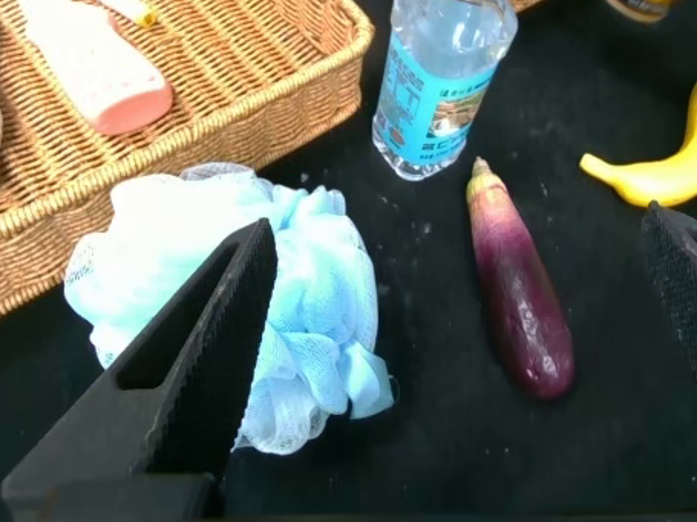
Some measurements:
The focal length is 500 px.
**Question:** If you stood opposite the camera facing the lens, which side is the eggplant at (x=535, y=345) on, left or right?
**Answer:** left

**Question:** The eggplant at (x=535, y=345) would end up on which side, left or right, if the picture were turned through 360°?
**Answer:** right

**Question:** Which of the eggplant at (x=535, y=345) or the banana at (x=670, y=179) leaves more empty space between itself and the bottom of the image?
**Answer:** the banana

